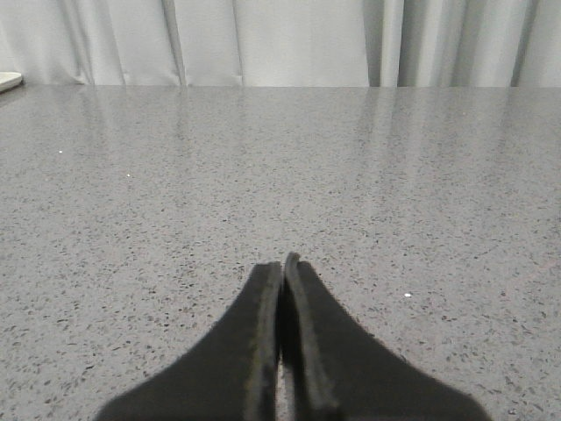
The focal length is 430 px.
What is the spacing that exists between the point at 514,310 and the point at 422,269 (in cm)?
5.0

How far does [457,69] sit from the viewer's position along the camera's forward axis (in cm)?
69.5

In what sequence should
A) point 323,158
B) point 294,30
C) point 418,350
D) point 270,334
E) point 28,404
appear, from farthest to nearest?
point 294,30, point 323,158, point 418,350, point 28,404, point 270,334

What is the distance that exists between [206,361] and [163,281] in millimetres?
179

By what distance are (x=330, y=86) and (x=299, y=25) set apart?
10.0 cm

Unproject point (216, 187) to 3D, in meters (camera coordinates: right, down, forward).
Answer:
(-0.053, -0.003, 0.347)

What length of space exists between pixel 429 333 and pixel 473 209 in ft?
0.458

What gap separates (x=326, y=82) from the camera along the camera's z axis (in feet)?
2.187

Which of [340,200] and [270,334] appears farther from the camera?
[340,200]

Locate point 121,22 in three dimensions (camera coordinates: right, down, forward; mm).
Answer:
(-232, -244, 629)

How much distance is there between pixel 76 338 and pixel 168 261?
66 mm

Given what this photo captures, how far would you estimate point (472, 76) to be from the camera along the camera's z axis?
2.238 ft

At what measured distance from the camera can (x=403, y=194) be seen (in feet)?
1.097

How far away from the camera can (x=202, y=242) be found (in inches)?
10.80

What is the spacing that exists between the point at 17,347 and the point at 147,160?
22.4 cm

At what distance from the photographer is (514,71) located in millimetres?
682

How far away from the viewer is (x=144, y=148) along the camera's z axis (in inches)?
16.80

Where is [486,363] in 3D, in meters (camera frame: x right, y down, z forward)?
(0.089, 0.075, 0.189)

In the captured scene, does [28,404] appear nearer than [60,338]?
Yes

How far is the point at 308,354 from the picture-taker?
7.5 cm

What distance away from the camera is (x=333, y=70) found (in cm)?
65.9

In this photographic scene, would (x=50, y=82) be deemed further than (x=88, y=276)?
Yes

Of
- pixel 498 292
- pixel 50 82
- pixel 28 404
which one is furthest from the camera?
pixel 50 82
